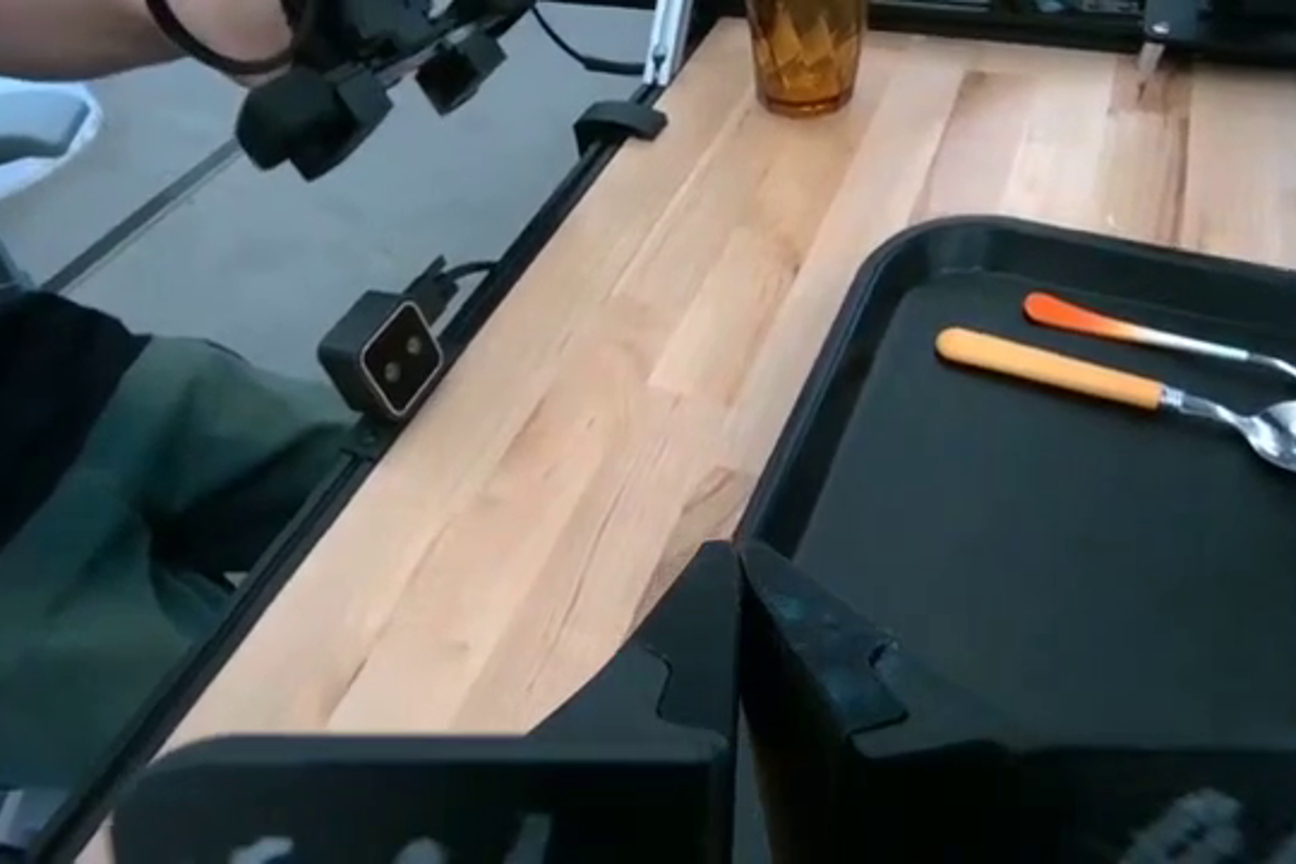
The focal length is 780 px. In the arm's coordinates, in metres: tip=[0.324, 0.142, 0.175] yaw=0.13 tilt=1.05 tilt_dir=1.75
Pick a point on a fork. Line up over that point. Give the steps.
Fork: at (1251, 356)
Spot straight below the gripper: (754, 860)
Offset right in the image ≈ 0.241 m
Offset up in the image ≈ 0.197 m
Image right, in the arm's axes = (cos(yaw), sin(yaw)) = (cos(0.13), sin(0.13)) = (0.992, 0.130)
Image up, in the arm's axes = (-sin(yaw), cos(yaw)) = (-0.130, 0.992)
Move = offset right × image right + offset up × image up = 0.241 × (0.992, 0.130) + 0.197 × (-0.130, 0.992) = (0.213, 0.227) m
Target = tip + move = (0.324, 0.142) + (0.213, 0.227) = (0.537, 0.369) m
Length of the move = √(0.213² + 0.227²) = 0.311 m
Lined up already (within 0.02 m)? 0.311 ≥ 0.02, so no
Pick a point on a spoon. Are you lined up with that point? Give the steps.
Spoon: at (1177, 402)
Spot straight below the gripper: (754, 860)
Offset right in the image ≈ 0.198 m
Offset up in the image ≈ 0.173 m
Image right, in the arm's axes = (cos(yaw), sin(yaw)) = (cos(0.13), sin(0.13)) = (0.992, 0.130)
Image up, in the arm's axes = (-sin(yaw), cos(yaw)) = (-0.130, 0.992)
Move = offset right × image right + offset up × image up = 0.198 × (0.992, 0.130) + 0.173 × (-0.130, 0.992) = (0.174, 0.197) m
Target = tip + move = (0.324, 0.142) + (0.174, 0.197) = (0.498, 0.339) m
Length of the move = √(0.174² + 0.197²) = 0.263 m
Lined up (within 0.02 m)? 0.263 ≥ 0.02, so no
